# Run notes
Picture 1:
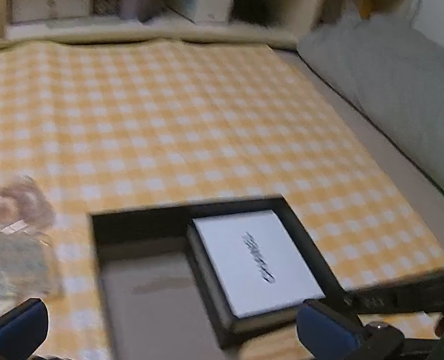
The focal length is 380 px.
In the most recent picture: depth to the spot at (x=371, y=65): 73.3 cm
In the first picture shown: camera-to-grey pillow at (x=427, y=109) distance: 63.7 cm
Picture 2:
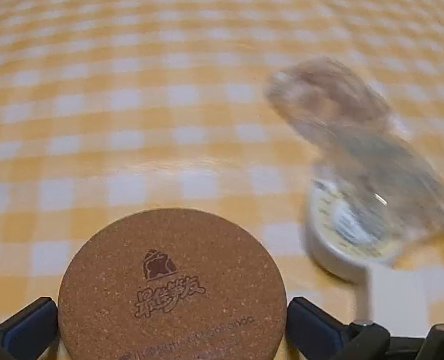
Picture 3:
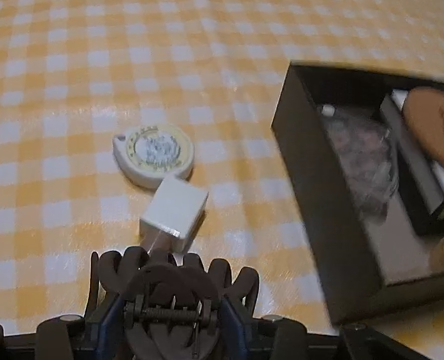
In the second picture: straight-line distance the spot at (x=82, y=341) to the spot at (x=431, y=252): 18.3 cm
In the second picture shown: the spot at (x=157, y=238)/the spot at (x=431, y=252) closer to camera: the spot at (x=157, y=238)
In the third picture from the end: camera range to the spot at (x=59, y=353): 27.0 cm
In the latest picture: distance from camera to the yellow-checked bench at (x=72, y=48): 32.5 cm
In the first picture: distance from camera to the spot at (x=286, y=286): 32.0 cm
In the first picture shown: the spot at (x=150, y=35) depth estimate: 73.8 cm
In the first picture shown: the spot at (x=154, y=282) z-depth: 34.8 cm
